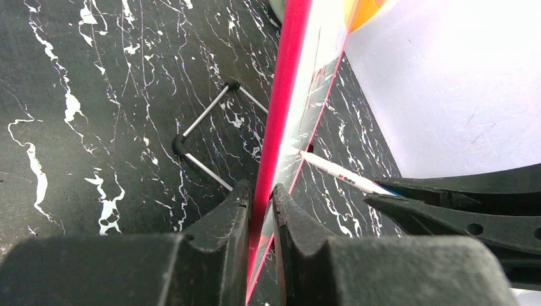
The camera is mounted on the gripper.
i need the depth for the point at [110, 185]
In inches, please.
9.3 inches.
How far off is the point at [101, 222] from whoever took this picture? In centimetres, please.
22.2 centimetres.
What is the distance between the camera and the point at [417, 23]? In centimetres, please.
69.6 centimetres.
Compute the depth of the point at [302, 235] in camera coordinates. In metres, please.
0.077 metres.
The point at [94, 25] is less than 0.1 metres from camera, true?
No.
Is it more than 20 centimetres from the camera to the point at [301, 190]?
Yes.
